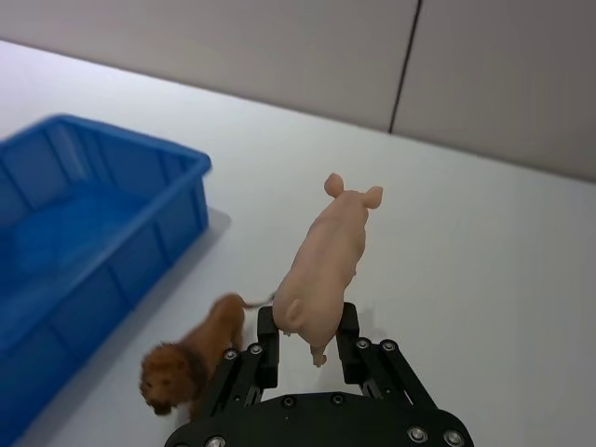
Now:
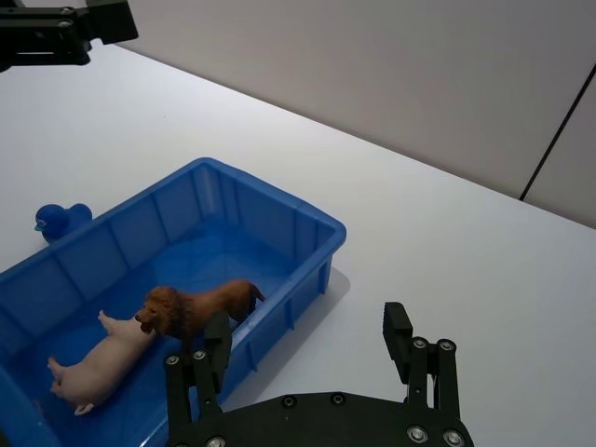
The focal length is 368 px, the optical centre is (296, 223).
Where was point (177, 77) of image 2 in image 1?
[36, 58]
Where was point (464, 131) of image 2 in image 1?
[329, 76]
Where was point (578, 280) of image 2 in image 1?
[435, 188]
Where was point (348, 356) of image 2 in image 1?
[232, 282]
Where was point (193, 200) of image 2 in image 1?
[53, 163]
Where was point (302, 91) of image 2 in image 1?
[174, 59]
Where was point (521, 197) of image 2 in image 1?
[390, 130]
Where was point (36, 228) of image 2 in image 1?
out of view
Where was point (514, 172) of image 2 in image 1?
[377, 109]
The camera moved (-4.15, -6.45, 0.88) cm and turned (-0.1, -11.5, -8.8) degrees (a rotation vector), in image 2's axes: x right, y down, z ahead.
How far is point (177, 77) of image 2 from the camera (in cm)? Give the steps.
In image 1: (36, 58)
Lens distortion: small
Corrected for the turn = (36, 58) rotated by (0.1, 11.5, 8.8) degrees = (158, 45)
Disparity in y = 45 − 77 = -32 px
Pixels from centre = 45 − 223 = -178 px
Depth = (focal length × move down − pixels from centre × move ahead) / disparity = (368 × (-6.45) − (-178) × 0.88) / (-32) = (-2373.6 − (-156.64)) / (-32) = -2216.96 / (-32) = 69.3 cm
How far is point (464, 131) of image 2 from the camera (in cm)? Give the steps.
In image 1: (329, 76)
Lens distortion: small
Corrected for the turn = (329, 76) rotated by (0.1, 11.5, 8.8) degrees = (429, 81)
Disparity in y = 81 − 131 = -50 px
Pixels from centre = 81 − 223 = -142 px
Depth = (focal length × move down − pixels from centre × move ahead) / disparity = (368 × (-6.45) − (-142) × 0.88) / (-50) = (-2373.6 − (-124.96)) / (-50) = -2248.64 / (-50) = 45.0 cm
